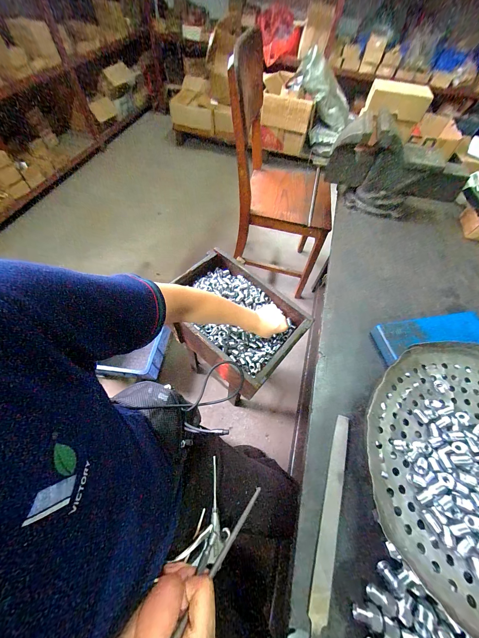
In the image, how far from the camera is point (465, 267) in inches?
24.94

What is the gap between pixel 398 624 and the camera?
0.905ft

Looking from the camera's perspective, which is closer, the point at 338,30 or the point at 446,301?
the point at 446,301

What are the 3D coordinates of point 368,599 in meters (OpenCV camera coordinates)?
(0.164, 0.357, 0.291)

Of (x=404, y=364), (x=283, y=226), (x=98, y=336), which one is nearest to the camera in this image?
(x=98, y=336)

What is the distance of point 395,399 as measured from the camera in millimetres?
382

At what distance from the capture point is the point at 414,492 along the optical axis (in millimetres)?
318

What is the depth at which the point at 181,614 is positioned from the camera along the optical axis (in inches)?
7.74

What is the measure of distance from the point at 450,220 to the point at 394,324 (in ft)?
1.66

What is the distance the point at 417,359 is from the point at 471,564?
0.27 m

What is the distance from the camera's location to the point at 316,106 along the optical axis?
172.1 centimetres

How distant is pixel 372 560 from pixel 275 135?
7.596 feet

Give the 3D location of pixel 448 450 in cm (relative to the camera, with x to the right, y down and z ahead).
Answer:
(30.4, 19.0, 33.1)

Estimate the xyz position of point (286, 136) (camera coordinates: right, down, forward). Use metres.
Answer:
(0.378, -1.469, 1.830)

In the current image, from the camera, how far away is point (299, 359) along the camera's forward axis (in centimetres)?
104.8

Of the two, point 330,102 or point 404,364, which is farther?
point 330,102

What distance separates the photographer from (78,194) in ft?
3.65

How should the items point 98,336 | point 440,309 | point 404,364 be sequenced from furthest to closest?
point 440,309 > point 404,364 > point 98,336

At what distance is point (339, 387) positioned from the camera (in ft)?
1.44

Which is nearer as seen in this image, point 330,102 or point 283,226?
point 283,226

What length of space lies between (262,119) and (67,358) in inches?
82.71

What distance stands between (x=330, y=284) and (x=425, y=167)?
1.522 feet

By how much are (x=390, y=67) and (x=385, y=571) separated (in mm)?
2949
